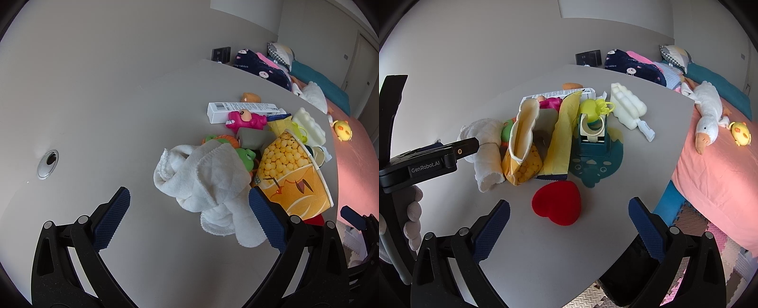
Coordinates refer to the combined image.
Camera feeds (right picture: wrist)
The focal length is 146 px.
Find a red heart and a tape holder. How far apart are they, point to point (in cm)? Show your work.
Red heart: pixel (557, 204), depth ≈ 12.5 cm
Tape holder: pixel (593, 135), depth ≈ 15.8 cm
Gap in the image plane ≈ 7.7 cm
Depth gap = 15.8 − 12.5 = 3.3 cm
Distance = √(gap in the image plane² + depth gap²) = √(7.7² + 3.3²) = 8.4 cm
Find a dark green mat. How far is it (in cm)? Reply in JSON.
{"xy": [599, 163], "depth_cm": 17.5}
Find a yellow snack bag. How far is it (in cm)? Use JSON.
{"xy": [561, 138], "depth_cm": 17.5}
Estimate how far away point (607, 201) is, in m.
0.144
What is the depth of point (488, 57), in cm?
30.3
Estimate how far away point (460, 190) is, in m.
0.178
